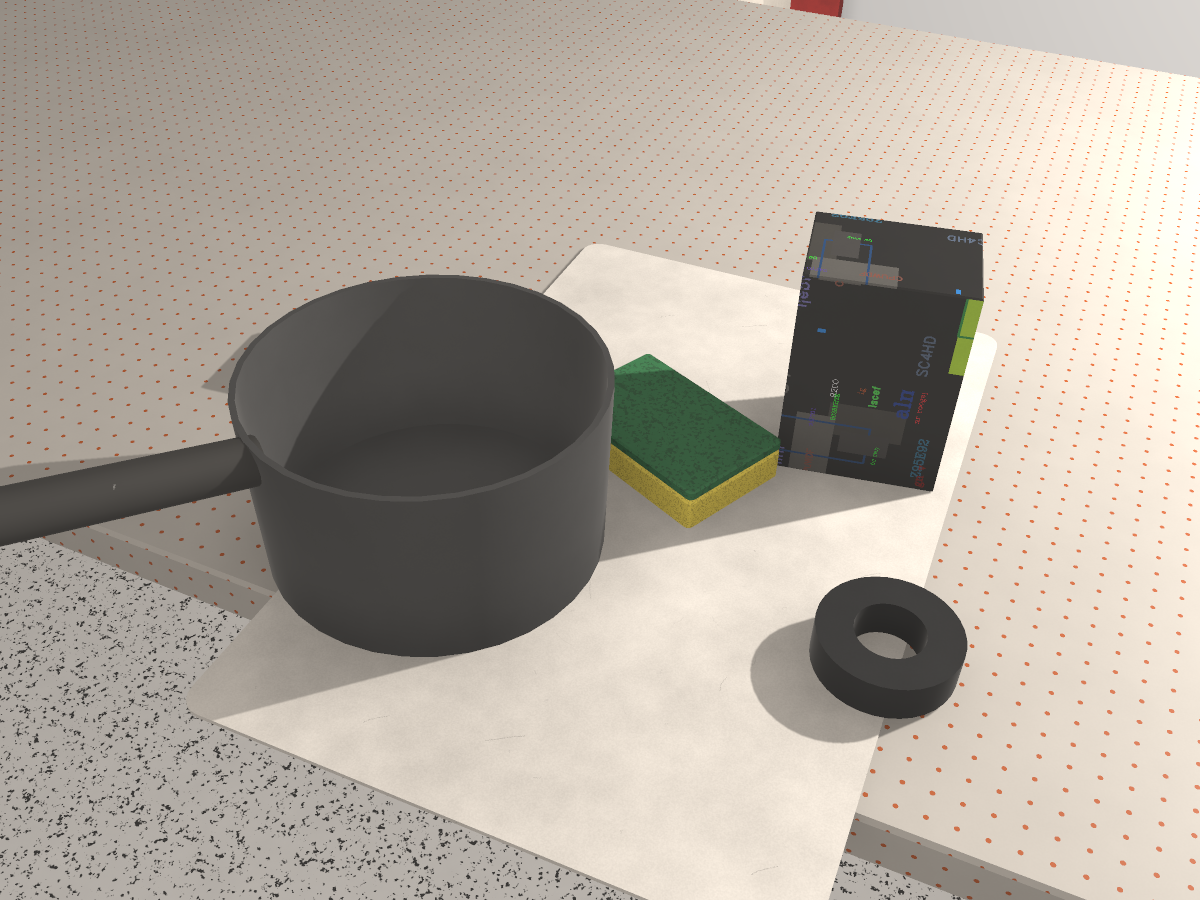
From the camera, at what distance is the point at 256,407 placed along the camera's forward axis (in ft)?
1.789

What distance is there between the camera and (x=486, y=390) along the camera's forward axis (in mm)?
626

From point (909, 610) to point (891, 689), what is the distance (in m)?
0.047

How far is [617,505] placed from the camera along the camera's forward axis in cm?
60.0

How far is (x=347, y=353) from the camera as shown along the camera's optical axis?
595 millimetres

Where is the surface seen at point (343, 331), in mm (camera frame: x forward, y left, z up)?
(586, 128, 59)

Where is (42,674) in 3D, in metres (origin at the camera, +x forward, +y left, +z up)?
(1.512, 0.717, -0.289)

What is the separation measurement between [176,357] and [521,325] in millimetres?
236

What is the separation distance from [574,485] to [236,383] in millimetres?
156

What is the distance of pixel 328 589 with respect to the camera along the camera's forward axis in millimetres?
504

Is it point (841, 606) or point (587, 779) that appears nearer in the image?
point (587, 779)

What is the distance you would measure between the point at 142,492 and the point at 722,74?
744mm

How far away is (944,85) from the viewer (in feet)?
3.405

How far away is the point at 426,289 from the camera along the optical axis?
0.590m

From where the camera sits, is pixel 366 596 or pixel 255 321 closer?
pixel 366 596

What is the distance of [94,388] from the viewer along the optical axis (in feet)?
2.201

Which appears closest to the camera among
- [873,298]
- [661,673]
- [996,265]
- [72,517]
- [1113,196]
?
[72,517]
